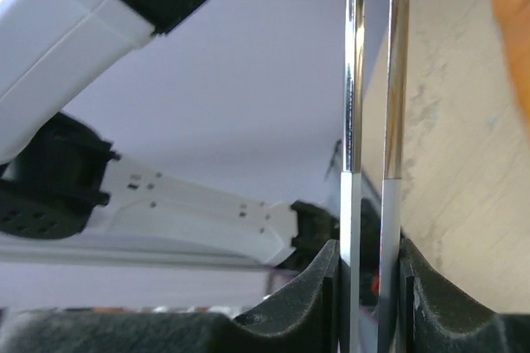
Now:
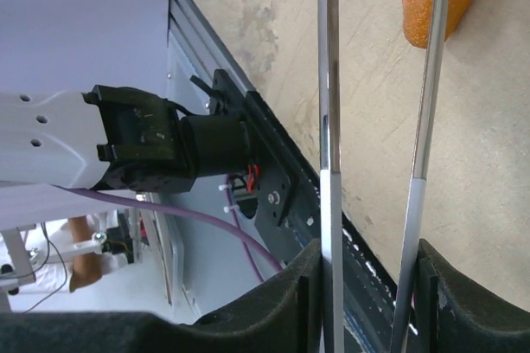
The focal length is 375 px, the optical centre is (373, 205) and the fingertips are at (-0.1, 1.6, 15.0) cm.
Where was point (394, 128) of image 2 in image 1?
[497, 241]
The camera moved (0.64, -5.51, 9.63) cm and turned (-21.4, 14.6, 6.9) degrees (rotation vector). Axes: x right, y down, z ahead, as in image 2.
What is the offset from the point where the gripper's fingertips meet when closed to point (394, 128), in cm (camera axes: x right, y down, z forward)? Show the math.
Same point in image 1: (497, 241)
Lens distortion: small
Corrected for the turn = (497, 241) rotated by (21.4, -14.6, -6.9) degrees = (394, 90)
Disparity in y = 90 − 128 = -38 px
Pixels from centre = 90 − 205 = -115 px
Depth = (focal length × move down − pixels from centre × move ahead) / disparity = (375 × (-5.51) − (-115) × 9.63) / (-38) = (-2066.25 − (-1107.45)) / (-38) = -958.8 / (-38) = 25.2 cm
Right of the camera = (x − centre x) × depth / focal length = (394 − 373) × 25.2 / 375 = 1.4 cm
Down from the camera = (y − centre y) × depth / focal length = (128 − 205) × 25.2 / 375 = -5.2 cm
Offset = (right, down, depth) − fingertips = (1.4, -5.2, 25.2) − (-0.1, 1.6, 15.0) = (1.5, -6.8, 10.2) cm
Between the fingers? no
